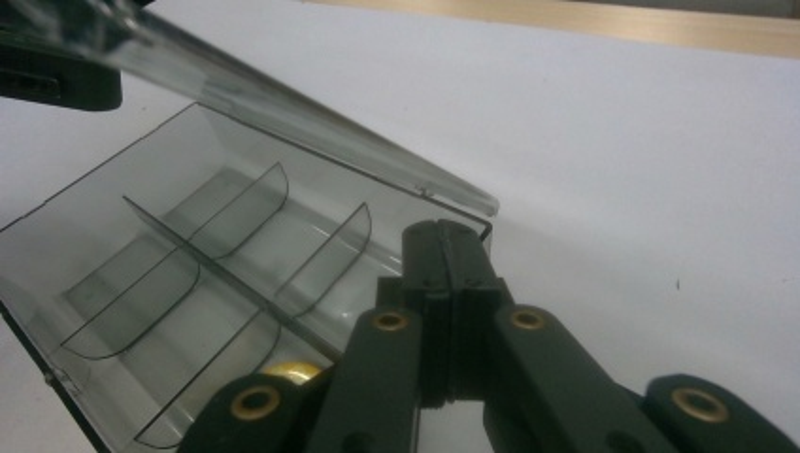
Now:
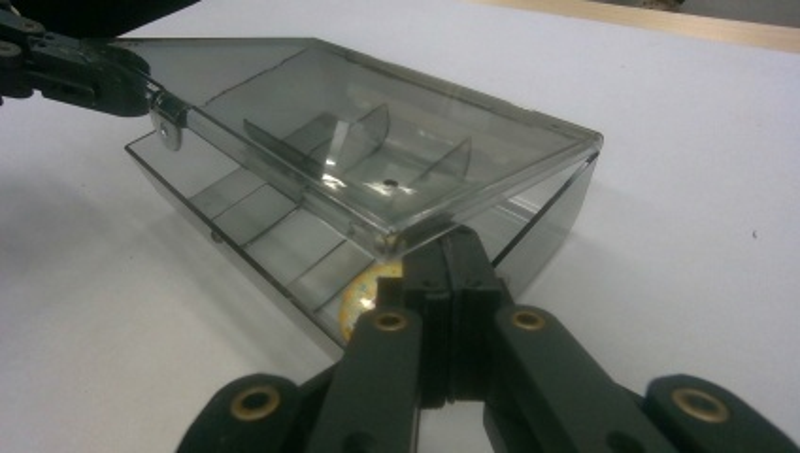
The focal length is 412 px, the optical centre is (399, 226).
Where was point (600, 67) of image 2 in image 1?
[523, 82]
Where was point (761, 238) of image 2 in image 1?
[684, 289]
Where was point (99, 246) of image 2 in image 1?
out of view
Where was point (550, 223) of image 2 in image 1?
hidden
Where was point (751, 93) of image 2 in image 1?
[676, 104]
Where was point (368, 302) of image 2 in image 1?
hidden
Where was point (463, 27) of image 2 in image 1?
[381, 43]
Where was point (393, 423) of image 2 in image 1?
on the gripper
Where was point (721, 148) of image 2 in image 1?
[645, 175]
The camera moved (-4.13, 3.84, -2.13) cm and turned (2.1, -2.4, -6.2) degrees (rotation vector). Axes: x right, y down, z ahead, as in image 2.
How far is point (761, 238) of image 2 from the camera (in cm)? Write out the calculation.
Match in image 1: (684, 289)
Lens distortion: small
Without the rotation = (684, 289) rotated by (-2.1, 2.4, 6.2) degrees = (703, 339)
Shift in y = 339 - 238 = 101 px
Pixels from centre = 339 - 226 = 113 px
Depth = (focal length * move down - pixels from centre * move ahead) / shift = (412 * 3.84 - 113 * (-2.13)) / 101 = (1582.08 - (-240.69)) / 101 = 1822.77 / 101 = 18.0 cm
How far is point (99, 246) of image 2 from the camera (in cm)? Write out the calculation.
Match in image 1: out of view, so can't triangulate
Depth ≈ 21.8 cm
